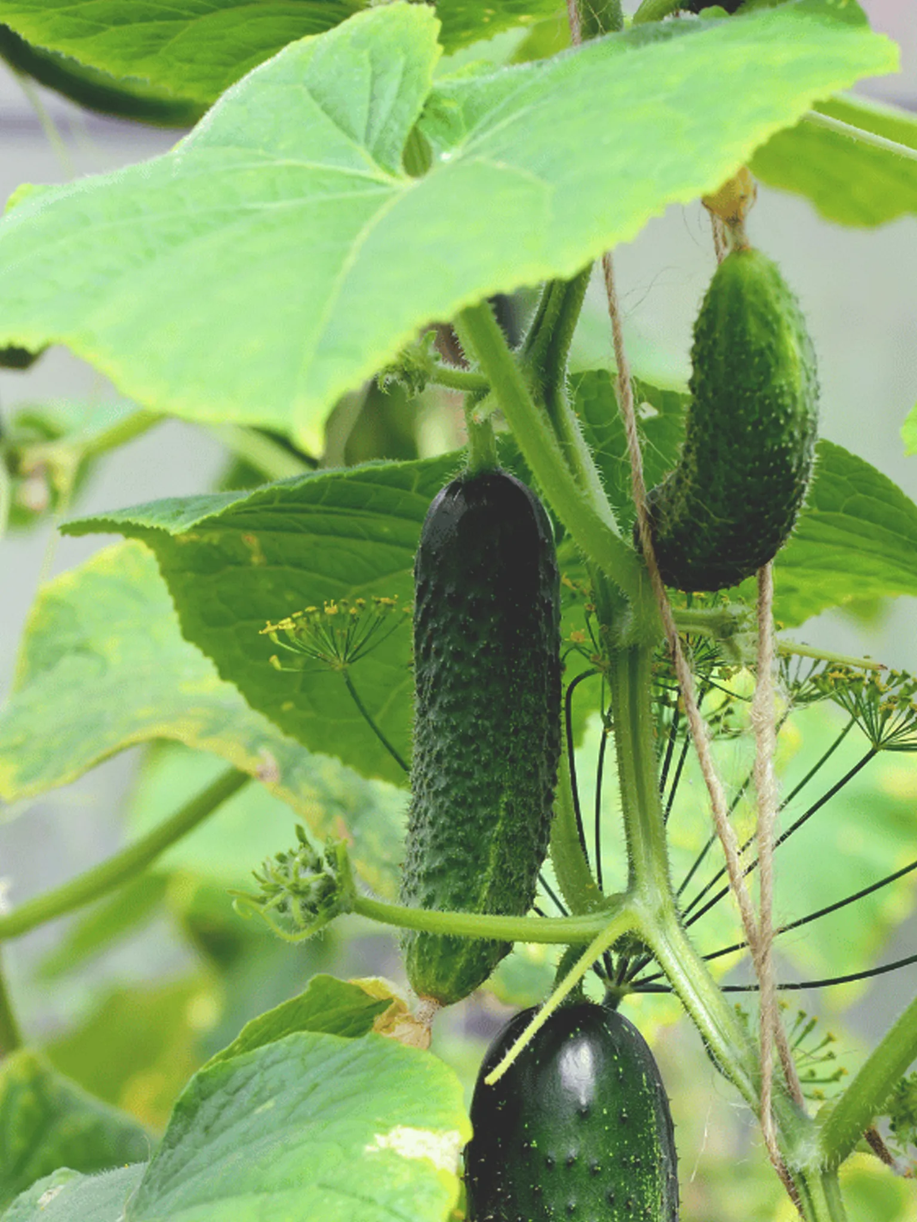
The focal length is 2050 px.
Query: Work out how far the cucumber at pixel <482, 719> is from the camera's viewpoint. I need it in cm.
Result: The camera is 45 cm from the cucumber at pixel <482, 719>.
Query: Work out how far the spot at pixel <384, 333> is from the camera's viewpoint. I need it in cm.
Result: The camera is 32 cm from the spot at pixel <384, 333>.
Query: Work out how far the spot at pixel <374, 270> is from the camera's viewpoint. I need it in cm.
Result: The camera is 34 cm from the spot at pixel <374, 270>.
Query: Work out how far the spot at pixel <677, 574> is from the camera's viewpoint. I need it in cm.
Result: The camera is 44 cm from the spot at pixel <677, 574>.
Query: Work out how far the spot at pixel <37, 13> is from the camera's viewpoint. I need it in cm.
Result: The camera is 56 cm from the spot at pixel <37, 13>.
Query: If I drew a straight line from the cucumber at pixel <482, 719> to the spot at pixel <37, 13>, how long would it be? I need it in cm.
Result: Around 25 cm, point to point.
